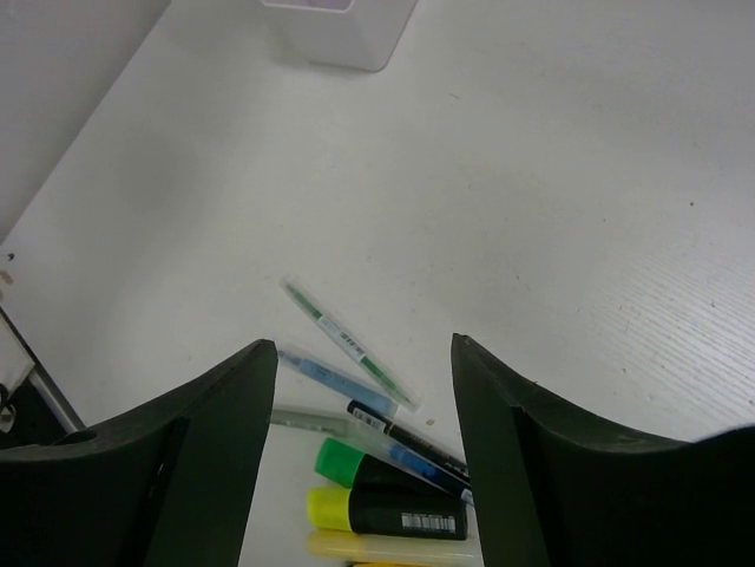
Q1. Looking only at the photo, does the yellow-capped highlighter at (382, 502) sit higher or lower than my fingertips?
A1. The yellow-capped highlighter at (382, 502) is lower in the photo.

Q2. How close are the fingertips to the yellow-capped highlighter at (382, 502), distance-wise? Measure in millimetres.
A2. I'd put it at 182 millimetres.

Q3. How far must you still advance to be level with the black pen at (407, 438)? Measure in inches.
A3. The black pen at (407, 438) is 1.7 inches ahead.

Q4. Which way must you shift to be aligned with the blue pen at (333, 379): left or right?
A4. Looks like left.

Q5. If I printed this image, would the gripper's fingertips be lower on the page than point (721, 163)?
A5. Yes.

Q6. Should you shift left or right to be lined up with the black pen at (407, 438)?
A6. Should be right.

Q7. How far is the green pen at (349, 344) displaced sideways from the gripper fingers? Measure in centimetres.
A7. Probably 1.7 centimetres left.

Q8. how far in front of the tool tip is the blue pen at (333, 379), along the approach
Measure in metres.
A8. 0.086 metres or so.

